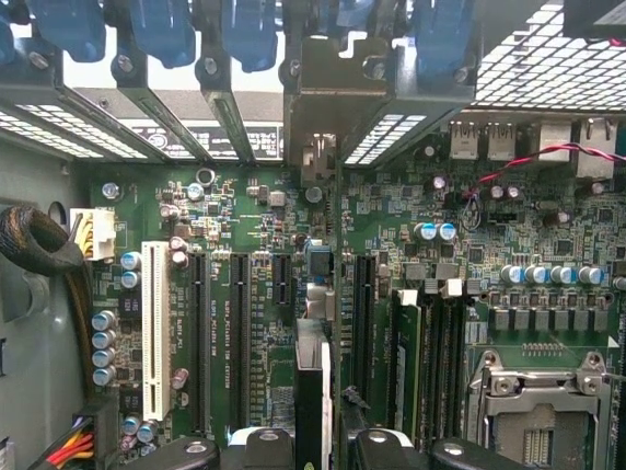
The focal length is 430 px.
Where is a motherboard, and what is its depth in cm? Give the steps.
Location: (464, 301)
Endpoints: (96, 347), (624, 322)
Size in the image = √((624 − 96)² + (347 − 322)²) = 529 px
Actual size ≈ 27.0 cm
Depth = focal length × actual size / size in the image = 430 × 27.0 / 529 = 21.9 cm
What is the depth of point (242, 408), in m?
0.219
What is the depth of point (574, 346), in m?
0.223
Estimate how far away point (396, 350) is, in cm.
21.6
